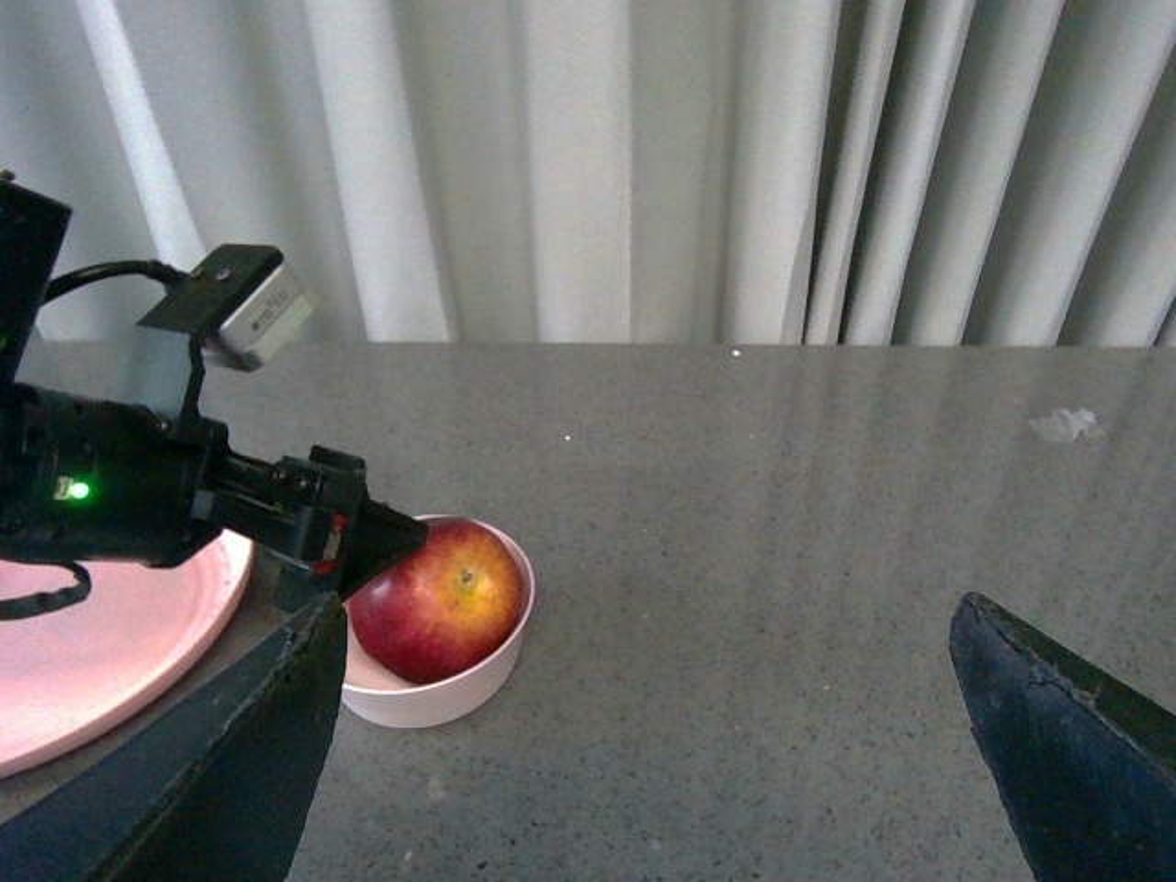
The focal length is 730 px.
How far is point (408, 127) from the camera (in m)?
0.617
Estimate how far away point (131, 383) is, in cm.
26.8
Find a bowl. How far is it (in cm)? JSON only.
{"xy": [377, 697], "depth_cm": 33.8}
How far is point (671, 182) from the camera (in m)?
0.623
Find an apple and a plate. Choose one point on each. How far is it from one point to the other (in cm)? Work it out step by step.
Apple: at (443, 607), depth ≈ 34.6 cm
Plate: at (83, 666), depth ≈ 38.6 cm
Gap across the image ≈ 20.5 cm
Depth gap = 38.6 − 34.6 = 4.0 cm
Distance = √(gap across the image² + depth gap²) = √(20.5² + 4.0²) = 20.9 cm
